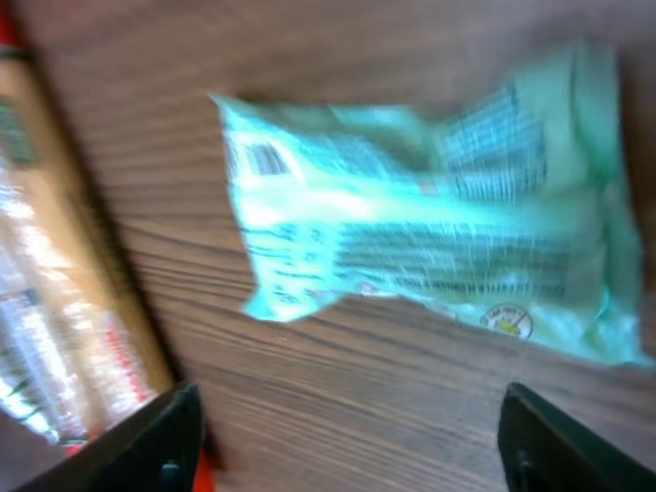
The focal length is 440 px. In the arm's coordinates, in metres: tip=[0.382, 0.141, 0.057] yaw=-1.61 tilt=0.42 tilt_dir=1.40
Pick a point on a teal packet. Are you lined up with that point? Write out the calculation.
Teal packet: at (457, 212)
Going straight down, the gripper lands at: (430, 278)
Offset right in the picture ≈ 0.013 m
Offset up in the picture ≈ 0.035 m
Picture right, in the arm's axes = (cos(yaw), sin(yaw)) = (cos(-1.61), sin(-1.61)) = (-0.039, -0.999)
Picture up, in the arm's axes = (-sin(yaw), cos(yaw)) = (0.999, -0.039)
Move = offset right × picture right + offset up × picture up = 0.013 × (-0.039, -0.999) + 0.035 × (0.999, -0.039) = (0.034, -0.014) m
New position = tip + move = (0.382, 0.141) + (0.034, -0.014) = (0.416, 0.127) m
Length of the move = √(0.034² + (-0.014)²) = 0.037 m
Lined up (within 0.02 m)? 0.037 ≥ 0.02, so no
